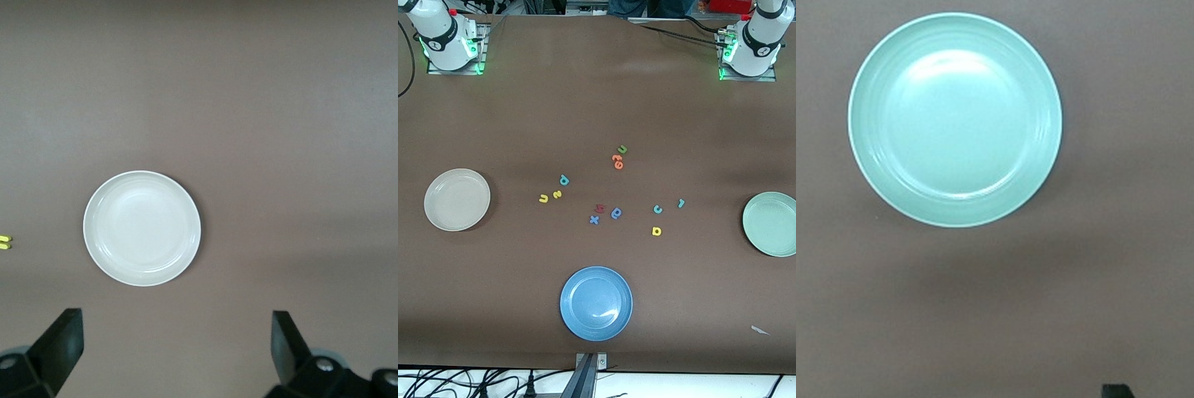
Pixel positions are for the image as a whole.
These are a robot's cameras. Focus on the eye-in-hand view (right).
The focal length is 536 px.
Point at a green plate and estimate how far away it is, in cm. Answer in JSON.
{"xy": [955, 120], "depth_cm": 50.6}
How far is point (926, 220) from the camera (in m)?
0.511
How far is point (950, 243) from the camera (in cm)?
54.1
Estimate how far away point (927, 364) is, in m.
0.570
